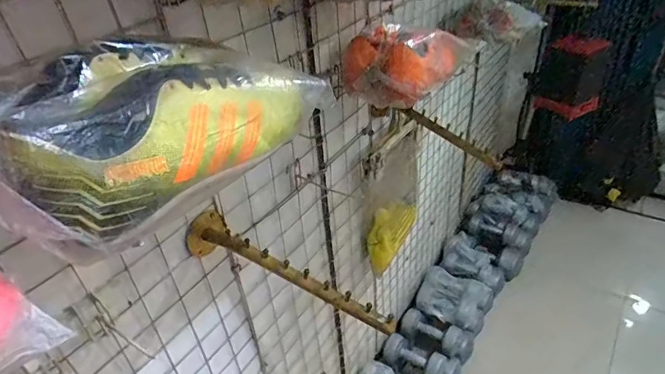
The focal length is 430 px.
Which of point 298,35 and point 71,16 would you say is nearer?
point 71,16

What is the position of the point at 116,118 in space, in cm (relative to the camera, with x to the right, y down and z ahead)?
(-13.6, -4.3, 27.2)

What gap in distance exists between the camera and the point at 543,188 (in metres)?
2.09

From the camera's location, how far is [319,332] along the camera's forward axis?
102.1 cm

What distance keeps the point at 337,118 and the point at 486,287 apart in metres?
1.08

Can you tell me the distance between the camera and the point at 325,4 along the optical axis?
2.266ft

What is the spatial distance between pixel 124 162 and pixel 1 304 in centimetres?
10.6

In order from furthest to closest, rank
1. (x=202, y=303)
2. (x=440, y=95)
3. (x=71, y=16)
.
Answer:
(x=440, y=95) > (x=202, y=303) > (x=71, y=16)

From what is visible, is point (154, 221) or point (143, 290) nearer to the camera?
point (154, 221)

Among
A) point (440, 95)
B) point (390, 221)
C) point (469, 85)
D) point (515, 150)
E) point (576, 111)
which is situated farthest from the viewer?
point (515, 150)

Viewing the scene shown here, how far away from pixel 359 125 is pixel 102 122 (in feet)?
2.24

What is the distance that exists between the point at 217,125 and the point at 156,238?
0.928 ft

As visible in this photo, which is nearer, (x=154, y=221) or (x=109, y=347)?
(x=154, y=221)

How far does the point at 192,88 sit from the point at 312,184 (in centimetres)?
49.1

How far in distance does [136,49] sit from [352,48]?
15.27 inches

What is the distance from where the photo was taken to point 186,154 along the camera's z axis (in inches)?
12.20

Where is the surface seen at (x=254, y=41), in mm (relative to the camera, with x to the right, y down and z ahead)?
(-106, -200, 591)

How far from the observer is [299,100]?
1.338 feet

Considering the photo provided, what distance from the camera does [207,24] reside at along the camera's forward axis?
1.711 feet

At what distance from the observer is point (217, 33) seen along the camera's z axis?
53.9cm

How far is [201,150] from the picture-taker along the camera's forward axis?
0.32 m

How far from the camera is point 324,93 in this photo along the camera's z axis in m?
0.43

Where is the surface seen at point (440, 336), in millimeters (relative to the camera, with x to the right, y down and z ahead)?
(362, 499, 1439)
